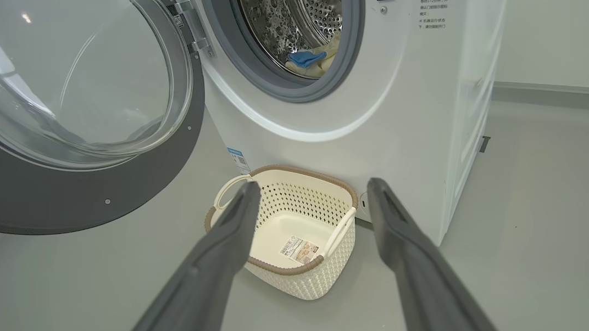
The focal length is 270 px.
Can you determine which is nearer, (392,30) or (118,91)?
(392,30)

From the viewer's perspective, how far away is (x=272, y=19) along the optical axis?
0.586 meters

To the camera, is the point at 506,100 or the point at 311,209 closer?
the point at 311,209

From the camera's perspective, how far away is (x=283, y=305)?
509mm

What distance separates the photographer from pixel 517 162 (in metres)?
0.629

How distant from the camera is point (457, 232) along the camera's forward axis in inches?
20.84

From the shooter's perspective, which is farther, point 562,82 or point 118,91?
point 562,82

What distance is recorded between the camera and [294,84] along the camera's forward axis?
1.670 feet

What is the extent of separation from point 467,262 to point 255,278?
411 mm

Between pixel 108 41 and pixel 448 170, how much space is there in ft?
1.811

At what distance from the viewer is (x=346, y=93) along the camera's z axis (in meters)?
0.416

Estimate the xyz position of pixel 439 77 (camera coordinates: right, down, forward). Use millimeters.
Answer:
(166, -102, 295)

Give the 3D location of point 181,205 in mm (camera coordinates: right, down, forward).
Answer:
(-334, 118, 831)

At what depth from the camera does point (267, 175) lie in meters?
0.637

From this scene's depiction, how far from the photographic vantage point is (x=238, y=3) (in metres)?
0.510

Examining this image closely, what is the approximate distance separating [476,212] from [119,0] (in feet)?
2.527

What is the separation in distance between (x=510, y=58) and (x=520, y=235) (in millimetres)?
551
